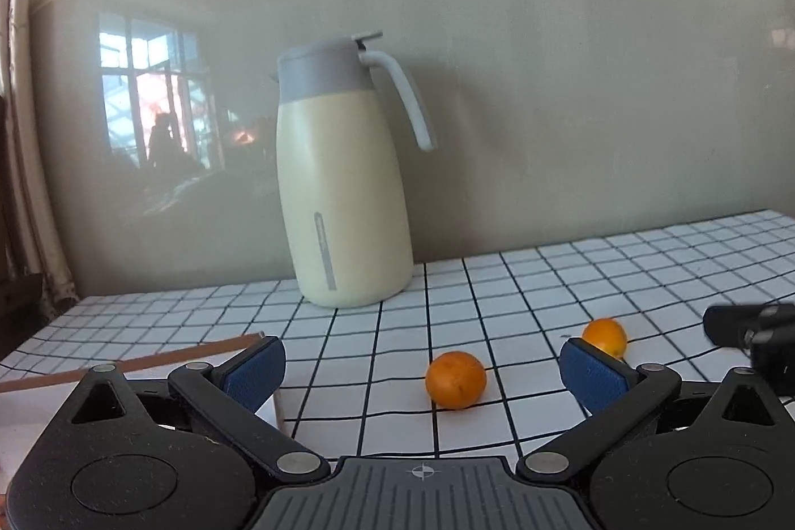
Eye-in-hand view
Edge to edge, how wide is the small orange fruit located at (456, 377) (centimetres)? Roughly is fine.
4

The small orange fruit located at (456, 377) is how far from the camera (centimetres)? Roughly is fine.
26

